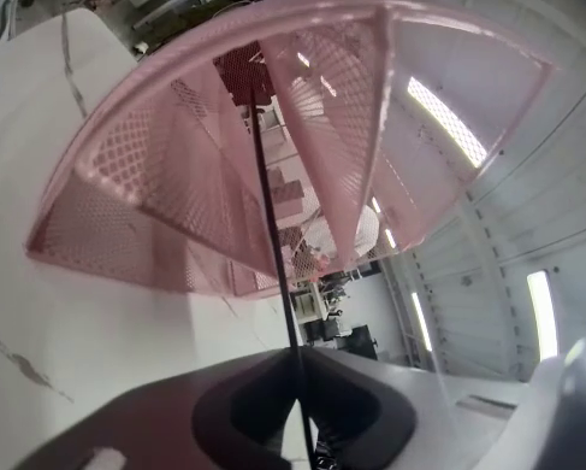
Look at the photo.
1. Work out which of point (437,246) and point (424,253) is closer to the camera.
Point (437,246), I think.
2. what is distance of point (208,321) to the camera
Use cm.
17.3 cm, roughly.
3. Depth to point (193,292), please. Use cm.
Estimated at 16.6 cm.
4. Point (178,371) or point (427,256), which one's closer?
point (178,371)
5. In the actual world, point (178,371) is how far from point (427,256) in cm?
384.3 cm or so.
